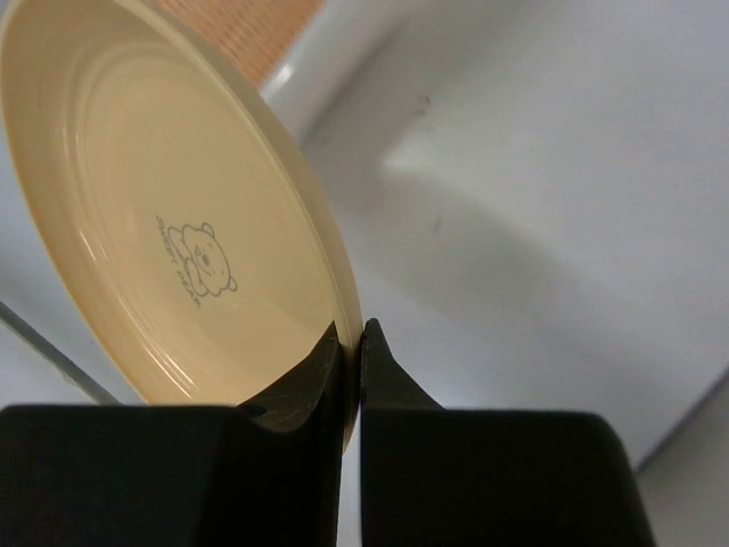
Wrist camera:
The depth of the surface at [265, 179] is 140mm.
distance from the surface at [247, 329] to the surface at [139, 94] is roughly 99mm
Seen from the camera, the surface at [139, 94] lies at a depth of 161mm.
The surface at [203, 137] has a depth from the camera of 151mm.
